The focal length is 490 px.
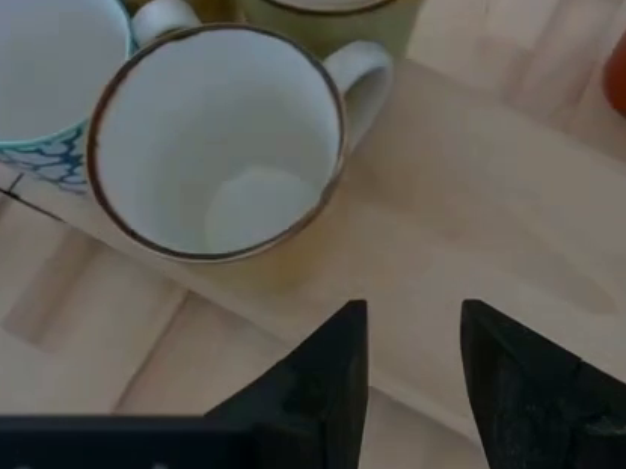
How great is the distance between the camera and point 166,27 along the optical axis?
0.737 feet

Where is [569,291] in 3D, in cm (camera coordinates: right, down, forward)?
(15.4, 3.5, 27.6)

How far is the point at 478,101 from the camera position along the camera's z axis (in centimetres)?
31.1

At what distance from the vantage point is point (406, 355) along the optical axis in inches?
10.70

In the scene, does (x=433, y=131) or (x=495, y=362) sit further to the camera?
(x=433, y=131)

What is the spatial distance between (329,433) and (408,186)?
249mm

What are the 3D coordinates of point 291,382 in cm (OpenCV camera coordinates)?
(-0.3, 2.1, 6.9)

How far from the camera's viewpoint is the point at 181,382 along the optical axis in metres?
0.317

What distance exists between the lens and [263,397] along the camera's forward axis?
6.5cm

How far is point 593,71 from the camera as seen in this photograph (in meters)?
0.361

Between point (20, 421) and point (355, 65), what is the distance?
0.188 meters

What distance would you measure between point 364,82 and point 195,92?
0.072 m

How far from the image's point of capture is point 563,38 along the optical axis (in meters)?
0.370

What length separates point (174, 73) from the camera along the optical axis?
202mm

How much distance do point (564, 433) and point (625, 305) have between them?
0.874ft

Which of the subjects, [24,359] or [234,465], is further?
[24,359]

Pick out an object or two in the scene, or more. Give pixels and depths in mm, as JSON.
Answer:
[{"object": "brown-rimmed cream mug", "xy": [216, 160], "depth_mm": 265}, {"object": "blue-patterned mug", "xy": [2, 62], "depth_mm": 243}]

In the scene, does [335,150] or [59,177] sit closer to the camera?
[335,150]
